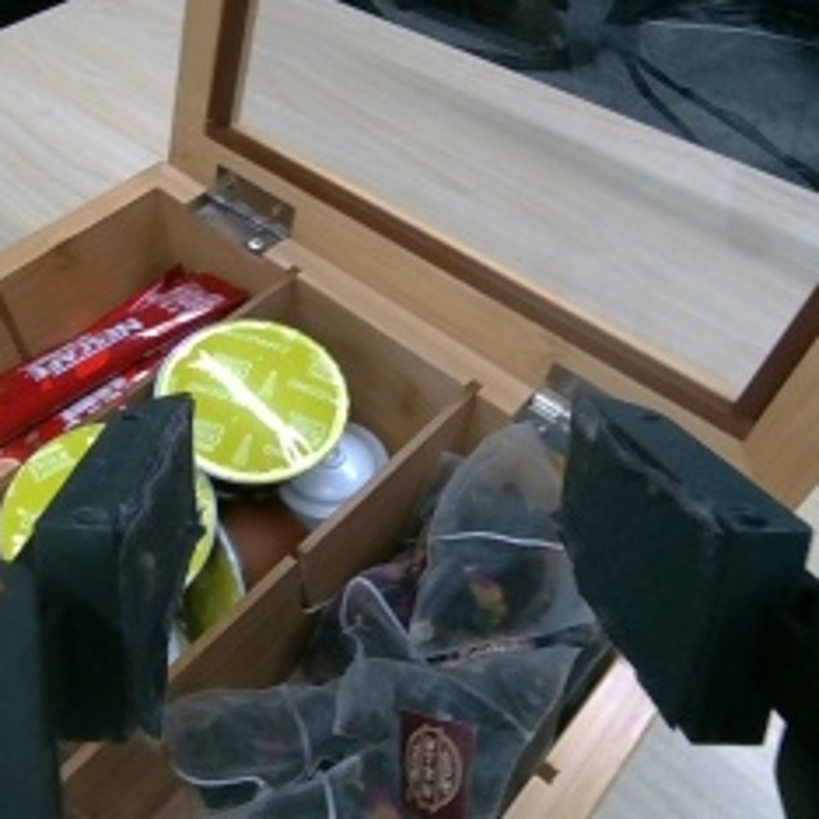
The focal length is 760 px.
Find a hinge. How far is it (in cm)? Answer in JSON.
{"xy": [239, 211], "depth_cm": 26.0}
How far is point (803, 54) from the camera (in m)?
1.60
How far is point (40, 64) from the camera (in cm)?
47.3
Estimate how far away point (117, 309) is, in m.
0.28
